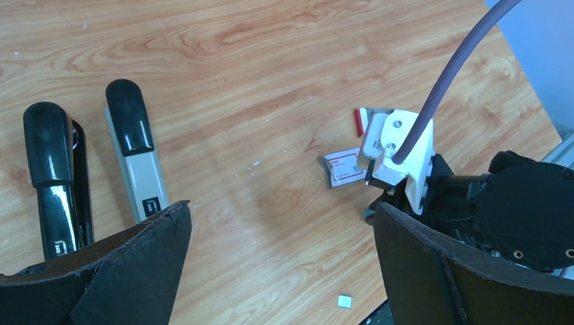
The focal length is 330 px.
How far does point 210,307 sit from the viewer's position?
0.998ft

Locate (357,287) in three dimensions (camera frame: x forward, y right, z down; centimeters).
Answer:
(37.0, 8.0, 14.3)

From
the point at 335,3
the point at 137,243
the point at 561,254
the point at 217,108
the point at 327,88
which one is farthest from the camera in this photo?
the point at 335,3

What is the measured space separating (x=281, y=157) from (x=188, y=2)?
0.680 feet

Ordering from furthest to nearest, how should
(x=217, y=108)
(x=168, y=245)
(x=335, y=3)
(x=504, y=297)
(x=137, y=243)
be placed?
(x=335, y=3) → (x=217, y=108) → (x=168, y=245) → (x=137, y=243) → (x=504, y=297)

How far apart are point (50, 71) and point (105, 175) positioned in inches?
4.34

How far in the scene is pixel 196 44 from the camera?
0.368 metres

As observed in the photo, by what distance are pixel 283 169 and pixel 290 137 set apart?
0.040 m

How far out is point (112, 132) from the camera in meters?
0.269

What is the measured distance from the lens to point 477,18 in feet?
2.007

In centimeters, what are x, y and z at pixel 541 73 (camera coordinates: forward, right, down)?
(66.3, 51.6, -18.1)

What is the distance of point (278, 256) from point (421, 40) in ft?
1.362

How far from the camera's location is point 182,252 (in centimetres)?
13.6

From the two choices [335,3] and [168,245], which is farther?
[335,3]

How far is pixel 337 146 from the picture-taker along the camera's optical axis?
0.409 metres

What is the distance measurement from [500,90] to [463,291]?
0.629 metres

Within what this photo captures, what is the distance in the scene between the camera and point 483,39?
0.602 meters

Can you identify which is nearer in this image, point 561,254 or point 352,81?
point 561,254

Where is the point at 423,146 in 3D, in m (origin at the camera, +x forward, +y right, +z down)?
(0.235, 0.098, -0.011)

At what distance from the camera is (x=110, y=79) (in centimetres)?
32.1

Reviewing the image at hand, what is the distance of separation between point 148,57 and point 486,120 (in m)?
0.519

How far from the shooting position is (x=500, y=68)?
1.970 feet

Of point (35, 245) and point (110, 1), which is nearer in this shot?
point (35, 245)
